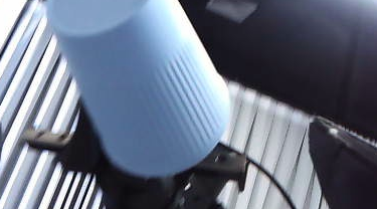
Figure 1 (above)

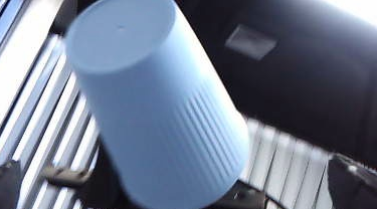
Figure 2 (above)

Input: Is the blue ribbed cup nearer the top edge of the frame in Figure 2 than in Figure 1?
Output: no
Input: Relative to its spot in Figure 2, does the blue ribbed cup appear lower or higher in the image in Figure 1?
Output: higher
